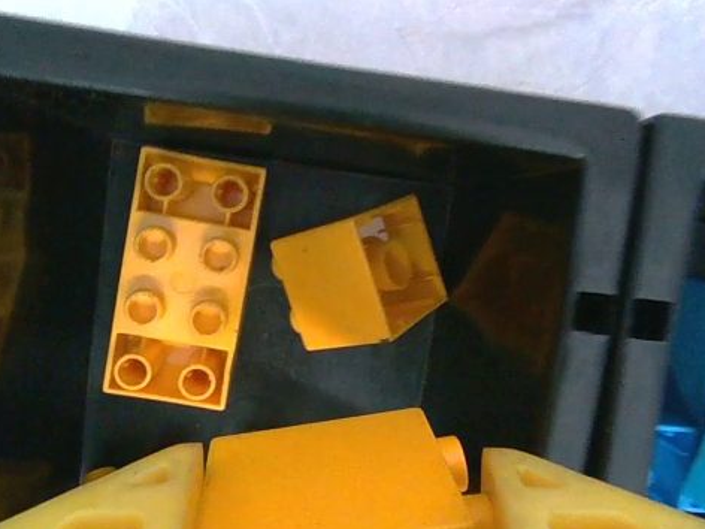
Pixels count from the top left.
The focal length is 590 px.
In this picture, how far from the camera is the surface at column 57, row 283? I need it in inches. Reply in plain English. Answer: From the lens, the surface at column 57, row 283 is about 5.5in away.
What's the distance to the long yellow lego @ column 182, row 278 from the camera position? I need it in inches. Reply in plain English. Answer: The camera depth at the long yellow lego @ column 182, row 278 is 5.9in.
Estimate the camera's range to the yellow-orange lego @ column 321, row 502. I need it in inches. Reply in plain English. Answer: Measured from the camera, the yellow-orange lego @ column 321, row 502 is 3.1in away.
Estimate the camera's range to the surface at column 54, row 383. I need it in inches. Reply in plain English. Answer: Along the camera's viewing axis, the surface at column 54, row 383 is 5.7in out.
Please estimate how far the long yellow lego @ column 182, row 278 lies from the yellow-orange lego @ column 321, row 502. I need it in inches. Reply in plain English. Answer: Going straight from the long yellow lego @ column 182, row 278 to the yellow-orange lego @ column 321, row 502 covers 3.4in.
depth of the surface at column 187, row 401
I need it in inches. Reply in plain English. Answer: Along the camera's viewing axis, the surface at column 187, row 401 is 6.0in out.
